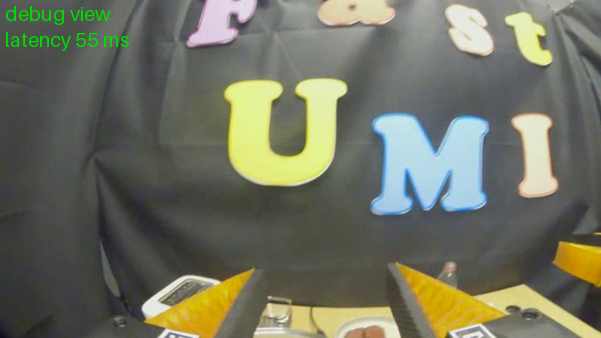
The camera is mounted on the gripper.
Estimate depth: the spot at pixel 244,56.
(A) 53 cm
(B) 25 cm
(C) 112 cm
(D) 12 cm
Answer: (A)
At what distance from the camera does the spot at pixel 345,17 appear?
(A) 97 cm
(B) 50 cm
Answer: (B)
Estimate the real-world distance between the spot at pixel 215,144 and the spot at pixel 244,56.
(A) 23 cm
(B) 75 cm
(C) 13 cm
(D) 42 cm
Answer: (A)
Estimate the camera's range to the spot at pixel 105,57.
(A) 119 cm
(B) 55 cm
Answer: (B)
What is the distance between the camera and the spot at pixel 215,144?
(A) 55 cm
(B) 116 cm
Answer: (A)
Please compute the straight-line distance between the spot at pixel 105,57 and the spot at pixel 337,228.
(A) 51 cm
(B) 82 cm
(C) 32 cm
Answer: (B)
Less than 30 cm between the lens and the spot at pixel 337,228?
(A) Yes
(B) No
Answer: (B)
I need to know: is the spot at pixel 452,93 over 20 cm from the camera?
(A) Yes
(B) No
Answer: (A)
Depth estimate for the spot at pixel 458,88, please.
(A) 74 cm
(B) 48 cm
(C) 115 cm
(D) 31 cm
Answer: (B)
